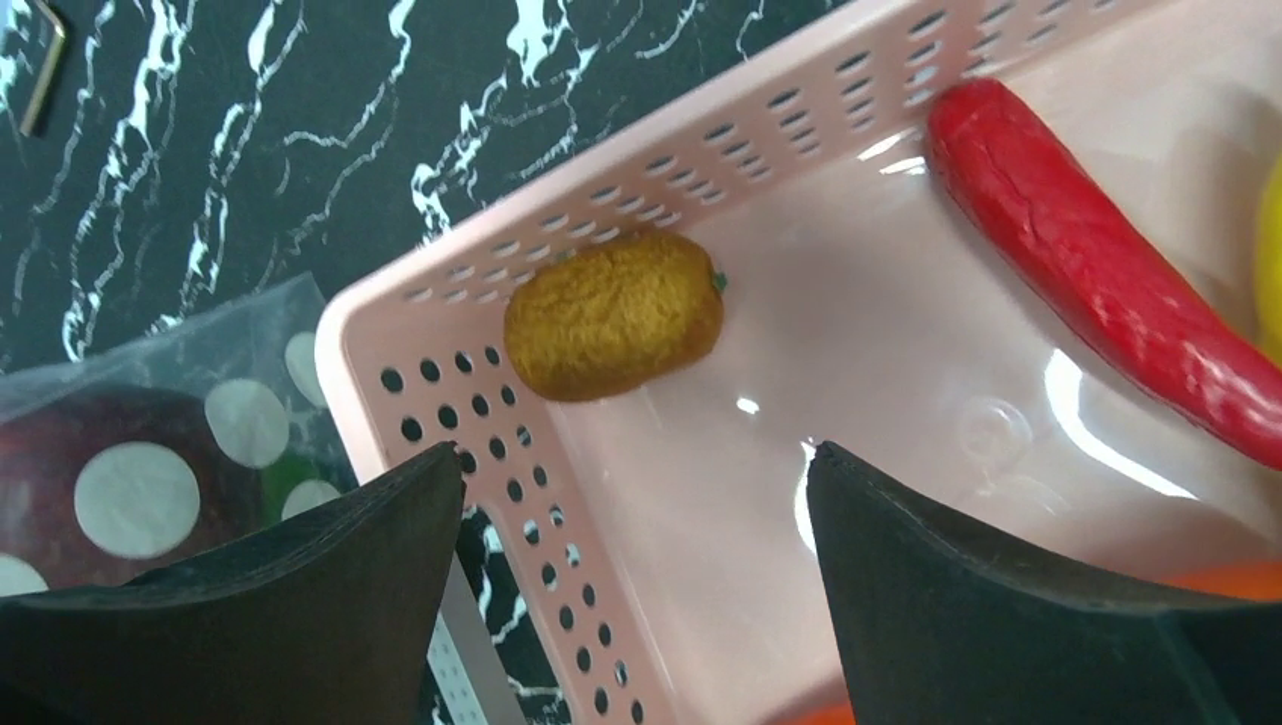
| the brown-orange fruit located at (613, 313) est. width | 40 millimetres. |
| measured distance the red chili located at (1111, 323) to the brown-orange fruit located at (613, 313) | 117 millimetres. |
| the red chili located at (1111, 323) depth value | 147 millimetres. |
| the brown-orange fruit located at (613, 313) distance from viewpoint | 173 millimetres. |
